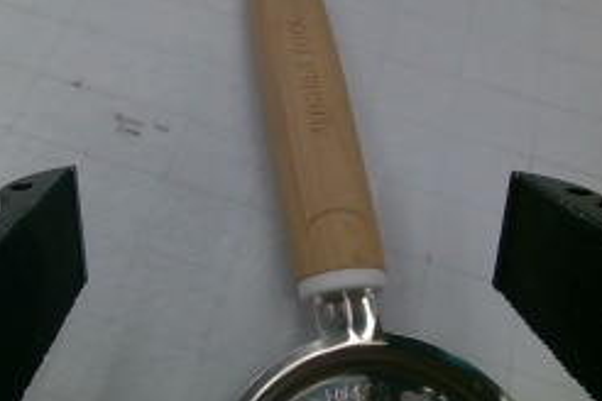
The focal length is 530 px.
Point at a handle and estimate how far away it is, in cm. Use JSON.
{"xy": [312, 125], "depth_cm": 13.0}
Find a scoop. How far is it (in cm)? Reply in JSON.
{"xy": [368, 397], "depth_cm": 11.7}
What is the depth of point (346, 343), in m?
0.116
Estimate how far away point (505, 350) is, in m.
0.129
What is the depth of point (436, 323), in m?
0.131
